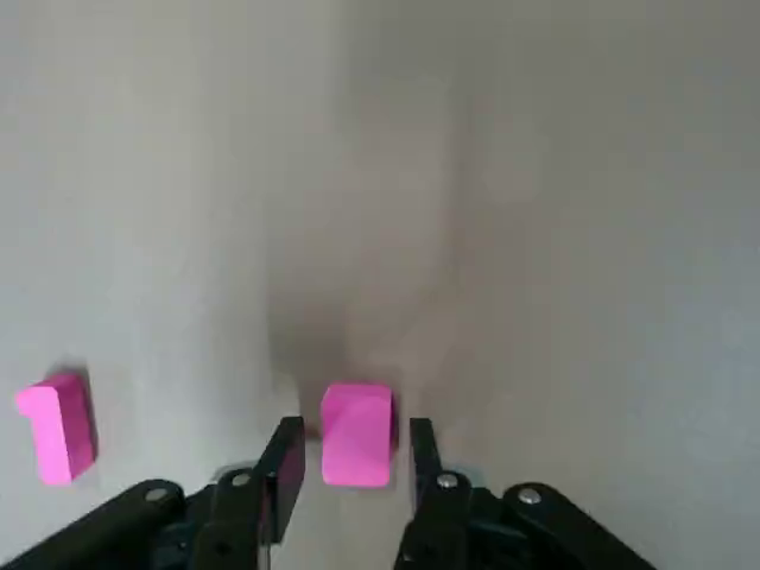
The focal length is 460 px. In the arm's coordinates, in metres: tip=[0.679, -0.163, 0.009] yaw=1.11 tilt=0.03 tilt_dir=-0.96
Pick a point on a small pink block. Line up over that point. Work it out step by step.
Small pink block: at (358, 410)
Spot straight below the gripper: (357, 440)
Offset right in the picture ≈ 0.000 m
Offset up in the picture ≈ 0.011 m
Picture right, in the arm's axes = (cos(yaw), sin(yaw)) = (cos(1.11), sin(1.11)) = (0.445, 0.896)
Picture up, in the arm's axes = (-sin(yaw), cos(yaw)) = (-0.896, 0.445)
Move = offset right · picture right + offset up · picture up = 0.000 · (0.445, 0.896) + 0.011 · (-0.896, 0.445) = (-0.010, 0.005) m
New position = tip + move = (0.679, -0.163) + (-0.010, 0.005) = (0.669, -0.158) m
Length of the move = √((-0.010)² + 0.005²) = 0.011 m
Lined up to begin with (within 0.02 m)? 0.011 < 0.02, so yes
